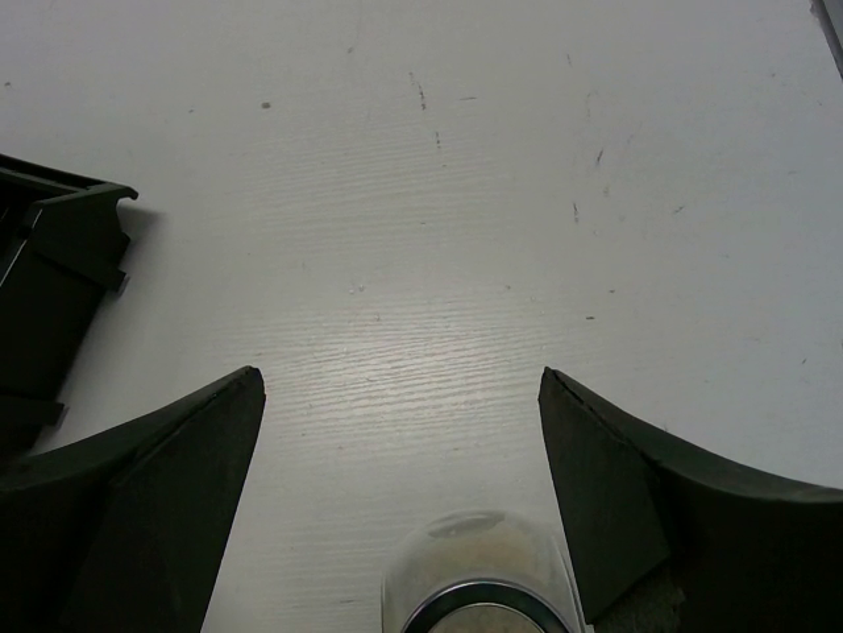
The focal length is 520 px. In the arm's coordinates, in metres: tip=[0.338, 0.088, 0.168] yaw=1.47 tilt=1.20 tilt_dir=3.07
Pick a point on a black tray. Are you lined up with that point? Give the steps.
Black tray: at (53, 264)
Where the gripper would land if lowered vertically: (436, 435)
Error right in the picture ≈ -0.209 m
Error up in the picture ≈ 0.087 m
Picture right, in the arm's axes = (cos(yaw), sin(yaw)) = (cos(1.47), sin(1.47)) = (0.101, 0.995)
Picture up, in the arm's axes = (-sin(yaw), cos(yaw)) = (-0.995, 0.101)
Move = error right × picture right + error up × picture up = -0.209 × (0.101, 0.995) + 0.087 × (-0.995, 0.101) = (-0.108, -0.199) m
Goal = tip + move = (0.338, 0.088) + (-0.108, -0.199) = (0.230, -0.111) m
Distance to move = √((-0.108)² + (-0.199)²) = 0.226 m
Lined up (within 0.02 m)? 0.226 ≥ 0.02, so no
